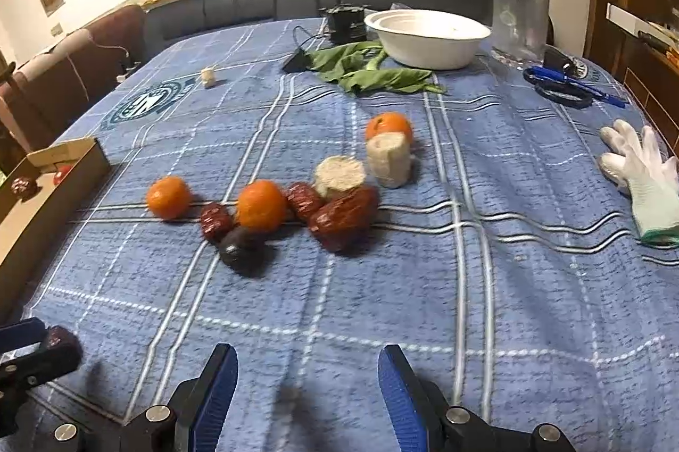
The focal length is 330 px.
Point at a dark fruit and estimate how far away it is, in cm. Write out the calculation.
Location: (242, 246)
Endpoints: (233, 270), (252, 231)
Apparent size = sqrt((252 - 233)^2 + (270 - 231)^2) = 43 px
Actual size ≈ 2.3 cm
Depth = focal length * actual size / apparent size = 330 * 2.3 / 43 = 17.7 cm
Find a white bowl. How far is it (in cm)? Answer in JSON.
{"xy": [432, 40], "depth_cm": 24.8}
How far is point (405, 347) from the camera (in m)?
0.139
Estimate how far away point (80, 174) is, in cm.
25.1
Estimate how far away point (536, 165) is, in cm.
18.6
